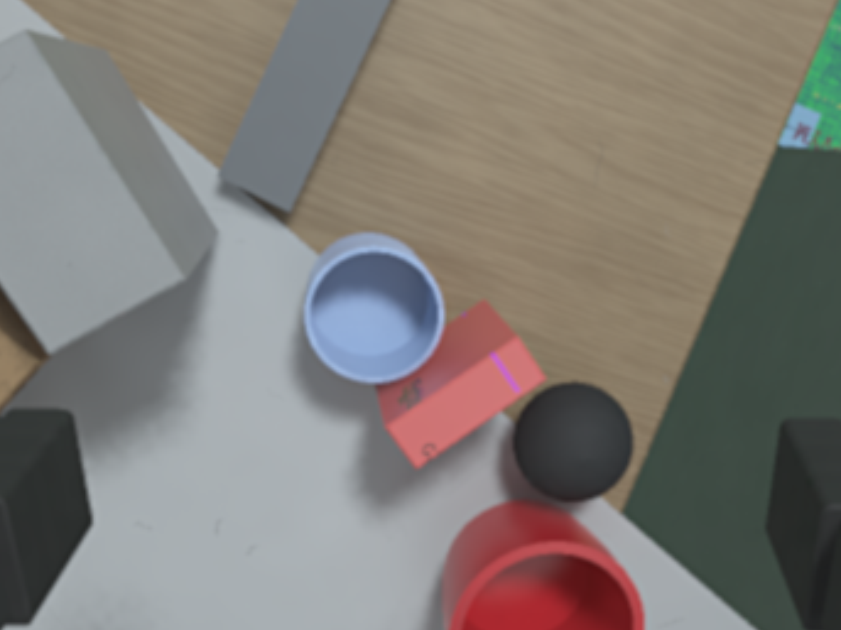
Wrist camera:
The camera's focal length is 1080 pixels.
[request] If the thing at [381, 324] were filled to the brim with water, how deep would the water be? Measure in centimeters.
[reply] 3.2 cm
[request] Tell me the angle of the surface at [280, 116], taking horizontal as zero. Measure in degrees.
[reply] 0°
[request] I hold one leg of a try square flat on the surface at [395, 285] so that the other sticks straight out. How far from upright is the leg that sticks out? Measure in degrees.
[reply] 0°
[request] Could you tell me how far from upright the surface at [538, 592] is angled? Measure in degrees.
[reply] 90°
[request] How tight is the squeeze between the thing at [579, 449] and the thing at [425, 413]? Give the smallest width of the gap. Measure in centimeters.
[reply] 1.8 cm
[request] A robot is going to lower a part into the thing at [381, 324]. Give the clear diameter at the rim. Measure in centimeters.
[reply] 4.0 cm
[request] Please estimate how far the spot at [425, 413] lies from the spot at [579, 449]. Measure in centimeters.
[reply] 6.3 cm
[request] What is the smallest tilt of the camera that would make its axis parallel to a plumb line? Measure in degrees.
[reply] 12°
